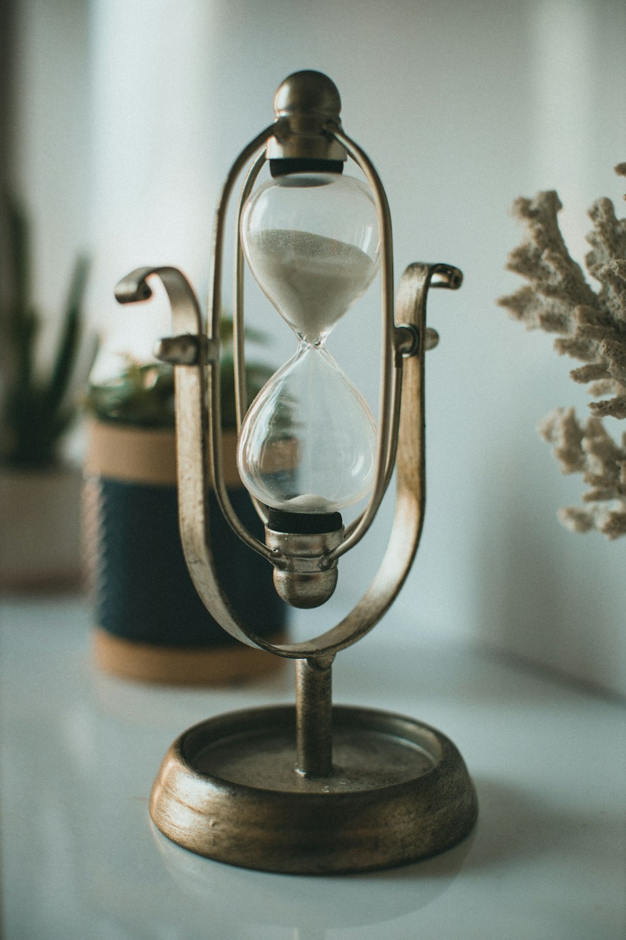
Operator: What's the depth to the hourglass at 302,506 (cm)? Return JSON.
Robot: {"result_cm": 48.7}
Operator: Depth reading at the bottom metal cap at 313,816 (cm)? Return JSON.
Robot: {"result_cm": 46.5}
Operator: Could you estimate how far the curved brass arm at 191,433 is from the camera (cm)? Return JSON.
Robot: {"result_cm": 47.8}
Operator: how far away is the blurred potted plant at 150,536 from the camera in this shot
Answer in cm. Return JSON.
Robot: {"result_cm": 64.7}
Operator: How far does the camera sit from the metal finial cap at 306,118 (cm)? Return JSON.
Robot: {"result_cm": 46.6}
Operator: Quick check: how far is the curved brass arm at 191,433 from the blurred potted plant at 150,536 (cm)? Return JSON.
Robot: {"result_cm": 17.6}
